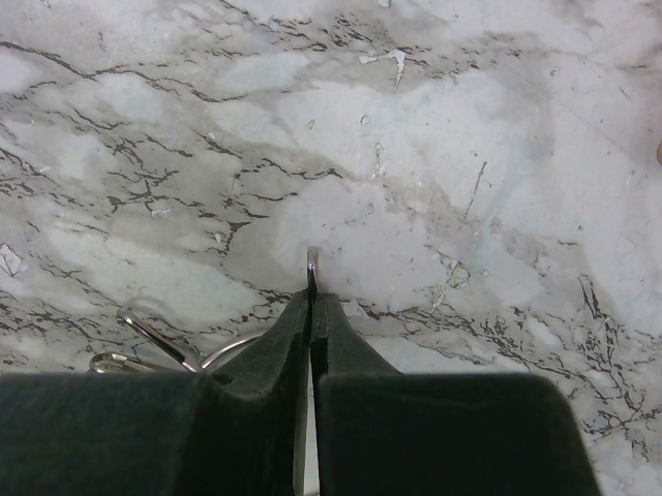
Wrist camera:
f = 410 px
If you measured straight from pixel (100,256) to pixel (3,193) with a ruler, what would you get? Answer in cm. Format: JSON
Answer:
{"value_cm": 3.7}
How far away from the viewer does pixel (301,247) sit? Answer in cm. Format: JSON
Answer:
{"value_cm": 14.9}
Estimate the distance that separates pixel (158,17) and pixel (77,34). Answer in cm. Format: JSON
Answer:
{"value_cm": 2.6}
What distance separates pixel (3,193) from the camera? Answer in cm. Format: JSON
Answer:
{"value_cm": 13.6}
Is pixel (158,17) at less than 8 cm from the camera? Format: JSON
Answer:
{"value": false}
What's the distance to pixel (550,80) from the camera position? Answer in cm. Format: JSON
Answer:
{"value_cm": 14.3}
